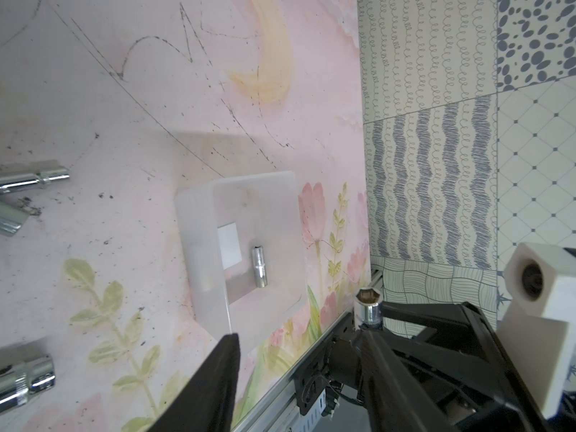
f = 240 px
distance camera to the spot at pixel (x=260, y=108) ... 32 cm
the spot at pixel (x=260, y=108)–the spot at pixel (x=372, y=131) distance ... 43 cm
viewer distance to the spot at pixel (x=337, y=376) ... 41 cm
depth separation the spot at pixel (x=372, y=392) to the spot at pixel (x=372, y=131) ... 57 cm
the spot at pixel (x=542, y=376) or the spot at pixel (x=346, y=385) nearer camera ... The spot at pixel (x=542, y=376)
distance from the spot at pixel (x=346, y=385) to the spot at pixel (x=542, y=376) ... 32 cm
